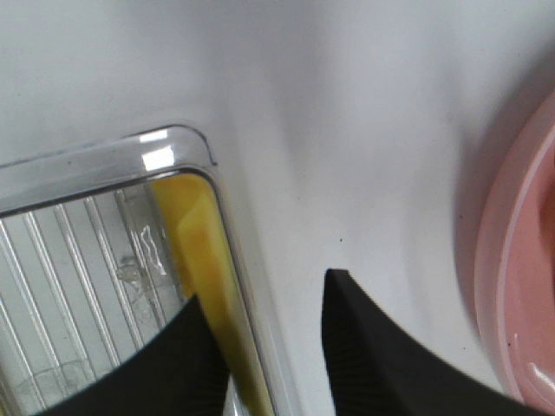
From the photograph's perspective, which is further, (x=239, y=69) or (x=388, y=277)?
(x=388, y=277)

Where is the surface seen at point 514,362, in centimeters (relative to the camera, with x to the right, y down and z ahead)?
(10.9, 8.0, 19.8)

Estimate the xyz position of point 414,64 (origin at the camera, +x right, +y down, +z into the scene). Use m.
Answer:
(0.055, -0.050, 0.172)

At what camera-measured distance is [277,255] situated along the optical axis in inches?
7.07

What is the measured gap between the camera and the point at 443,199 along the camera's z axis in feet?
0.610

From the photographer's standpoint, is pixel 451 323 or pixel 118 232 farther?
pixel 451 323

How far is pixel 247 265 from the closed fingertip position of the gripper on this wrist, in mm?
59

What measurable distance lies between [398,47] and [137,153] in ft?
0.359

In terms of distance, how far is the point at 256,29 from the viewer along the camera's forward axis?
160 millimetres

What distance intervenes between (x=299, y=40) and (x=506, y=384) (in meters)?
0.177

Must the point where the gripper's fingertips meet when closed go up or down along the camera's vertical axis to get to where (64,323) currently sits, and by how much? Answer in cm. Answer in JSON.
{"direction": "down", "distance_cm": 2.2}

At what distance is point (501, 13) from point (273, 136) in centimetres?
10.4

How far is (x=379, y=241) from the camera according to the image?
18.6 cm

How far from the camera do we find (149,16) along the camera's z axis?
0.154 meters

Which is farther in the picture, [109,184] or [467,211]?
[467,211]

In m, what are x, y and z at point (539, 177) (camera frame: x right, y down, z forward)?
(0.112, -0.005, 0.183)

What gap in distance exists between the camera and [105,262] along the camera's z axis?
169mm

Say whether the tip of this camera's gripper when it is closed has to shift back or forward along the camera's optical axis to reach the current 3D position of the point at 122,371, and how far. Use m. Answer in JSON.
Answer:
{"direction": "back", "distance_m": 0.049}

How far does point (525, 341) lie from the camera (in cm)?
19.7

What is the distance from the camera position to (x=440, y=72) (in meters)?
0.174

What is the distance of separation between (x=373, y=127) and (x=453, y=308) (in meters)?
0.093

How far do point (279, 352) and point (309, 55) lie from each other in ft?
0.413

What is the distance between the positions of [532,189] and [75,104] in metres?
0.186

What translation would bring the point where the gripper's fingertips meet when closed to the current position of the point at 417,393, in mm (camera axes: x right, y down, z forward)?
(21, -2, -57)

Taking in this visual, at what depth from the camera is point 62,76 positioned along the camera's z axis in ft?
0.503
